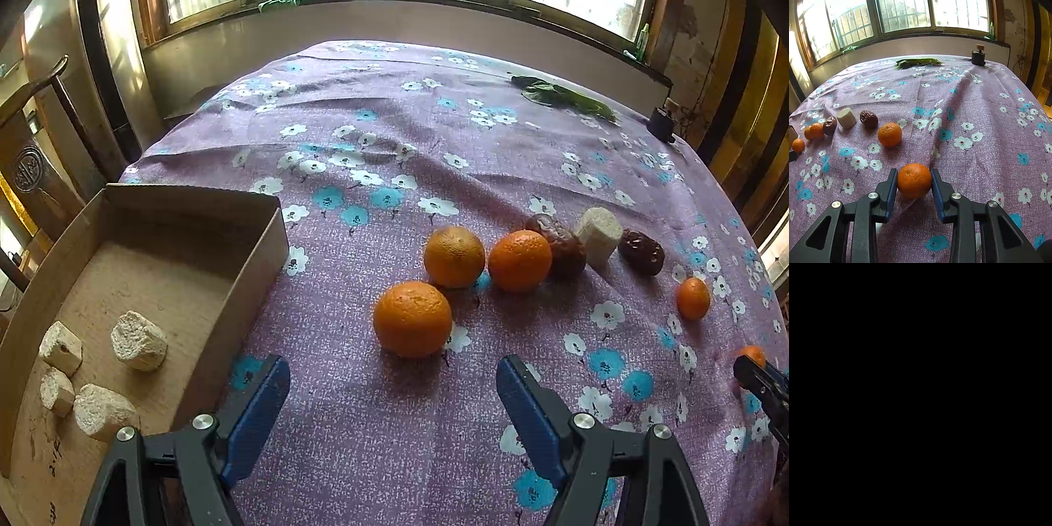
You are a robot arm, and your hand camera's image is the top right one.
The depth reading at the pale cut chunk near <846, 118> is 197mm.
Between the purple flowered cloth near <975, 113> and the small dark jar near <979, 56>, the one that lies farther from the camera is the small dark jar.
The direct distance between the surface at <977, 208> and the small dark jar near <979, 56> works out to 524mm.
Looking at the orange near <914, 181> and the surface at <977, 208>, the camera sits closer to the surface at <977, 208>.
